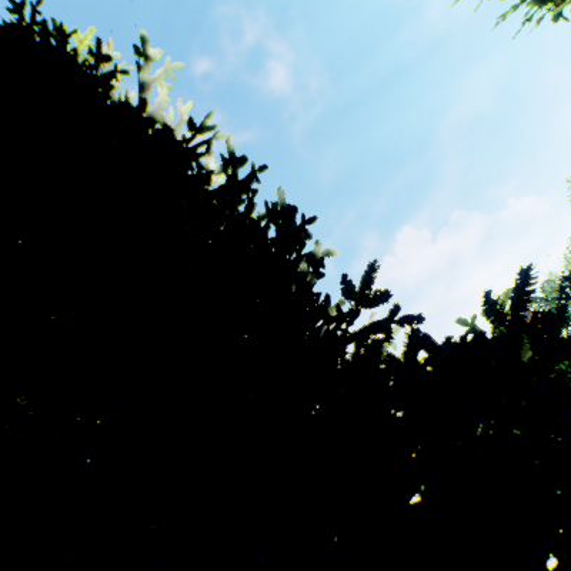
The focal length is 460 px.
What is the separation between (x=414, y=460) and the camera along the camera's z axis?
8.55 ft

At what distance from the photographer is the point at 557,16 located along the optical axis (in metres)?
5.18

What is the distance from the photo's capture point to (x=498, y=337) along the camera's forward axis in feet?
8.44

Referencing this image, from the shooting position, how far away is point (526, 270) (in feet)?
8.34

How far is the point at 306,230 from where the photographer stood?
4.69m

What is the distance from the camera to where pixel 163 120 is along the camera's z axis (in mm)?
6604

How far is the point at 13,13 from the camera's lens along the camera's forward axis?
6.31 meters
